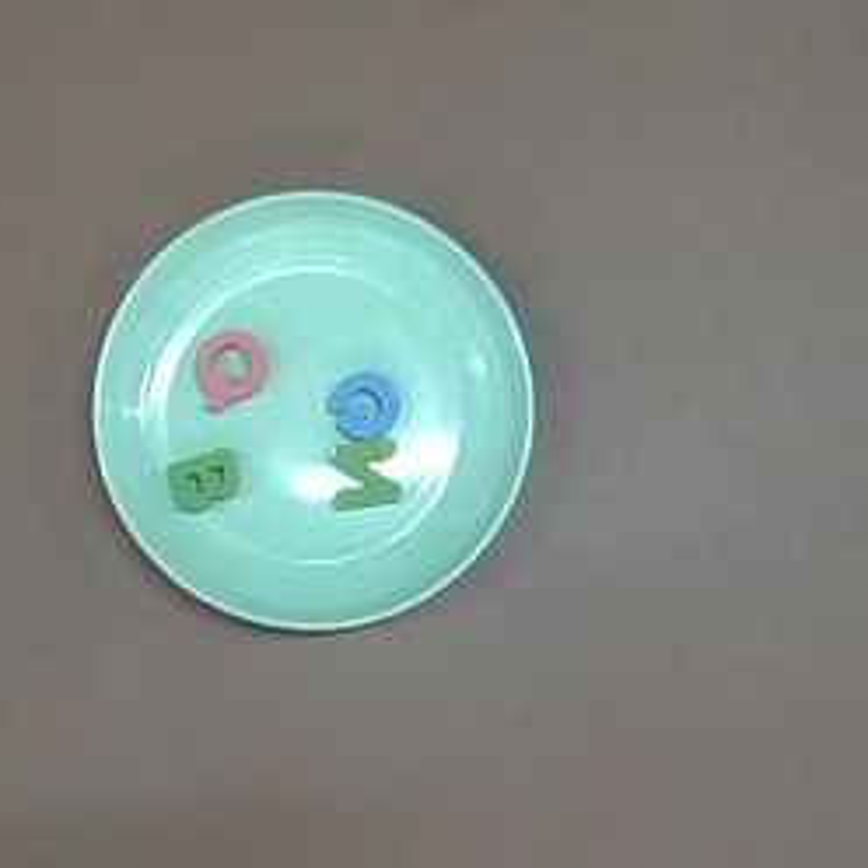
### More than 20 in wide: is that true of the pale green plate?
no

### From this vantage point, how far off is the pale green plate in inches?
24.5

